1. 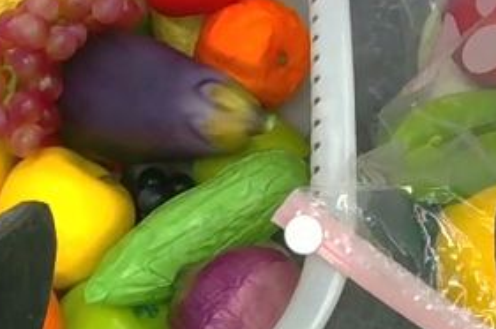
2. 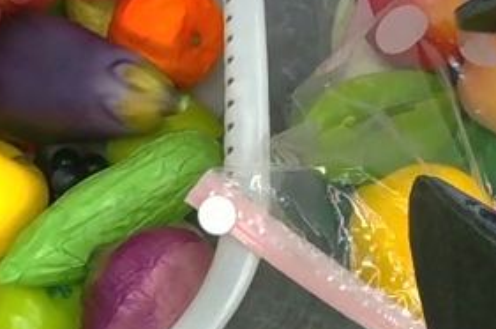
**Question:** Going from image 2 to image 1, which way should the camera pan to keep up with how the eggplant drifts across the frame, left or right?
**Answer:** right

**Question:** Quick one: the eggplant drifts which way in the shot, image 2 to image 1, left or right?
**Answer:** right

